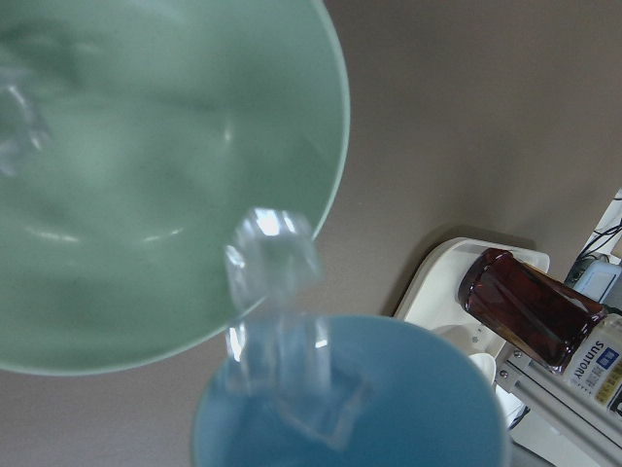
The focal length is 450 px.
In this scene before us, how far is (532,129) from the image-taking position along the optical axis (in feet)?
1.120

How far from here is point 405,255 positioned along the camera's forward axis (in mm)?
322

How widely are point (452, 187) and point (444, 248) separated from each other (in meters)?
0.045

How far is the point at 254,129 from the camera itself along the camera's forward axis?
0.183m

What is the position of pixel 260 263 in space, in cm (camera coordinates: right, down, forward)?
(-2.1, 1.1, 19.0)

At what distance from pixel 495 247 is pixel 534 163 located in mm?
75

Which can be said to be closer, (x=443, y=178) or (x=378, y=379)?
(x=378, y=379)

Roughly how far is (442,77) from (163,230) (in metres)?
0.175

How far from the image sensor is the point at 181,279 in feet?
0.592

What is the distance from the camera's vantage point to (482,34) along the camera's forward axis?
25.9cm

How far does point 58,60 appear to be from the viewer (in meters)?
0.145

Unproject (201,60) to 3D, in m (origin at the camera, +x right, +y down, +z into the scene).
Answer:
(-0.041, -0.065, 0.168)

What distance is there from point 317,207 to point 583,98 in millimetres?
312

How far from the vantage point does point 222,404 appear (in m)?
0.146

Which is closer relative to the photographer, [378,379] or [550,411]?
[378,379]

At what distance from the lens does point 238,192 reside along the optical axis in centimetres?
19.1

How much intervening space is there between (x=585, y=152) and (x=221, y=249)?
381 mm

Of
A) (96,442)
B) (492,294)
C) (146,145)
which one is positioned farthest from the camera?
(492,294)

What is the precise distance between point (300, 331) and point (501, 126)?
231mm

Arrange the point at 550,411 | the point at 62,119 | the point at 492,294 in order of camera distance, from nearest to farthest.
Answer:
1. the point at 62,119
2. the point at 492,294
3. the point at 550,411

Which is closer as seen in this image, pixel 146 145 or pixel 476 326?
pixel 146 145

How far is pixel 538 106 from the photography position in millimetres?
332

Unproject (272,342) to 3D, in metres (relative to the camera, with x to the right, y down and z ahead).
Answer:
(-0.014, 0.038, 0.162)
